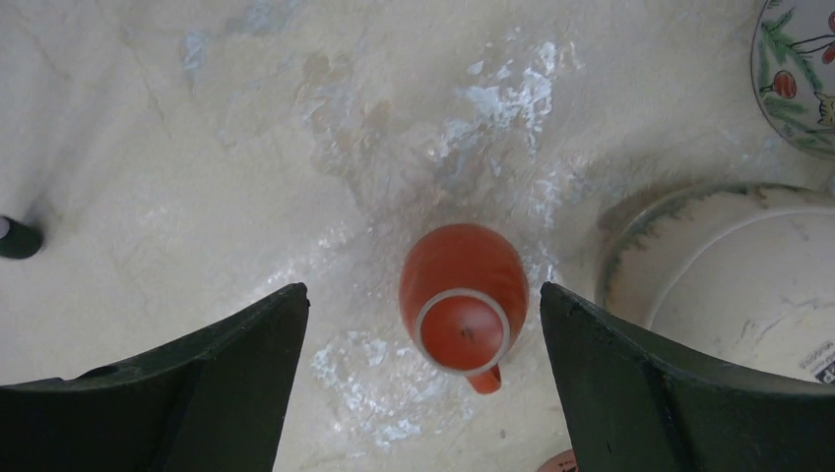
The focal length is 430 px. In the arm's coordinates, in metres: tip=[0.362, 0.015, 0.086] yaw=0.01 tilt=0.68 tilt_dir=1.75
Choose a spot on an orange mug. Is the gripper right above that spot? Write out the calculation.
Orange mug: pixel (462, 280)
Going straight down, the gripper lands at: (427, 299)
Error right in the picture ≈ 0.014 m
Error up in the picture ≈ 0.007 m
Picture right, in the arm's axes = (cos(yaw), sin(yaw)) = (cos(0.01), sin(0.01)) = (1.000, 0.010)
Picture up, in the arm's axes = (-sin(yaw), cos(yaw)) = (-0.010, 1.000)
Move = error right · picture right + error up · picture up = 0.014 · (1.000, 0.010) + 0.007 · (-0.010, 1.000) = (0.014, 0.007) m
Goal = tip + move = (0.362, 0.015) + (0.014, 0.007) = (0.376, 0.022) m
Length of the move = √(0.014² + 0.007²) = 0.016 m
Lined up (within 0.02 m)? 0.016 < 0.02, so yes
